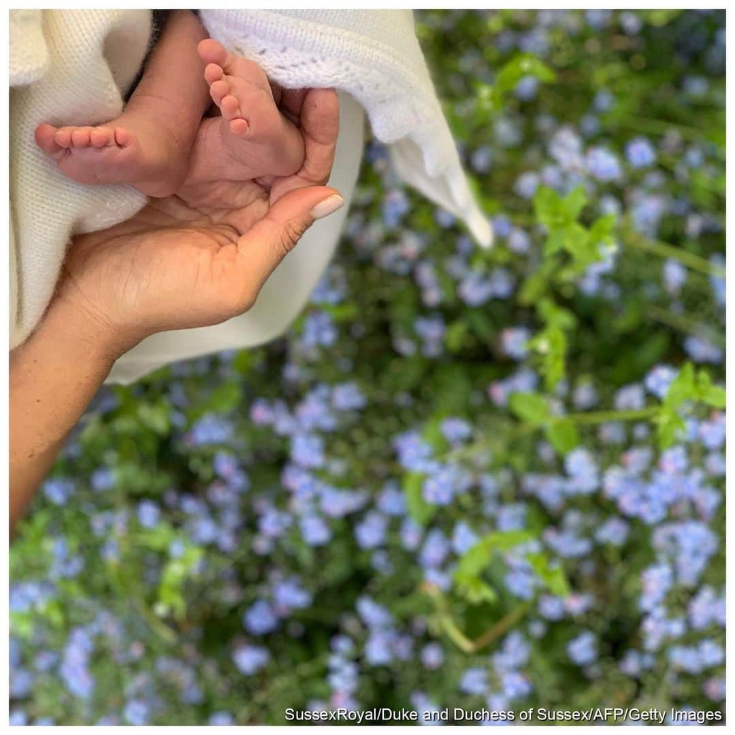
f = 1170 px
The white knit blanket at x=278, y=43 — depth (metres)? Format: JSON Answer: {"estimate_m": 0.578}
